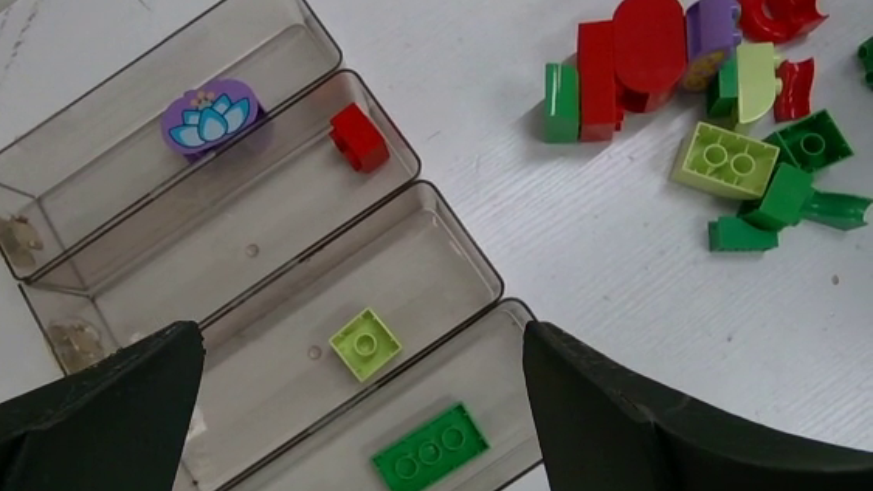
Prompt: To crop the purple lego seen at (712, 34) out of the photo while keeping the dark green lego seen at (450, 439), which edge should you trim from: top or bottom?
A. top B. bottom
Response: A. top

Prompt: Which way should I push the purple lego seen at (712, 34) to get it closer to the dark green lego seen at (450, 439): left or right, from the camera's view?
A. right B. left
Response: B. left

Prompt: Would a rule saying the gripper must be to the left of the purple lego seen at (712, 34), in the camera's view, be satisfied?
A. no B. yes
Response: B. yes

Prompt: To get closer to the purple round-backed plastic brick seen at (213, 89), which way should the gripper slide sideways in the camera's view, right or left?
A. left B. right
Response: A. left

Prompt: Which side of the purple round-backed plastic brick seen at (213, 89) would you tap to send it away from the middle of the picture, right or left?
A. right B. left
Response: A. right

